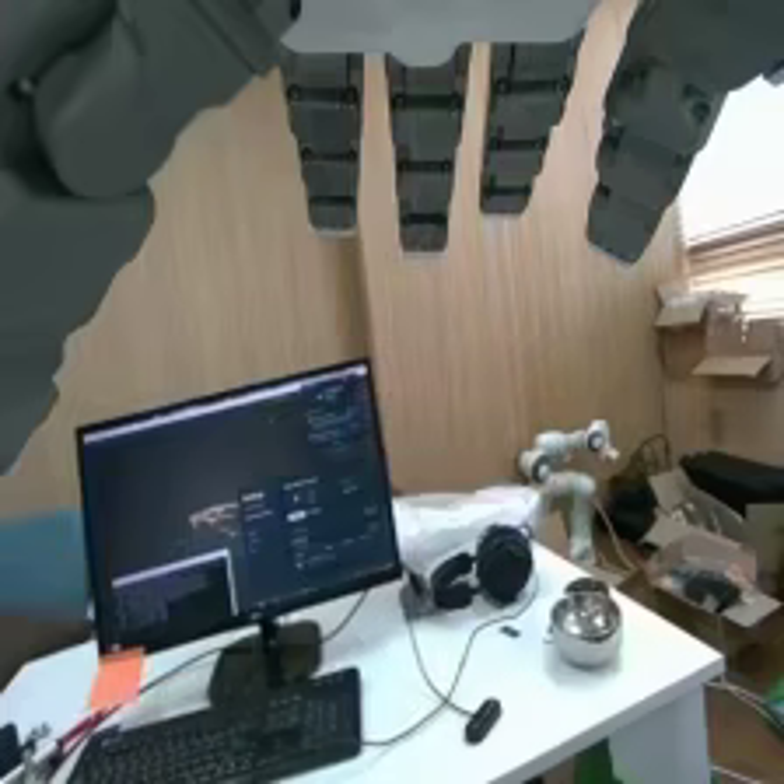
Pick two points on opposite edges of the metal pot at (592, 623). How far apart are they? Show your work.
True span ≈ 10.6 cm
Edge pixels: (551, 623), (621, 623)
Span in the image = 621 - 551 = 70 px
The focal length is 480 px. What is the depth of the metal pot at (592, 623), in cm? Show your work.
Distance = focal length · true span / span in the image = 480 · 10.6 / 70 = 72.7 cm
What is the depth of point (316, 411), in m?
0.909
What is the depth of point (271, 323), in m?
2.510
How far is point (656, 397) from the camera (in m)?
3.319
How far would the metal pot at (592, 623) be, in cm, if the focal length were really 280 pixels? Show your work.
Distance = focal length · true span / span in the image = 280 · 10.6 / 70 = 42.4 cm
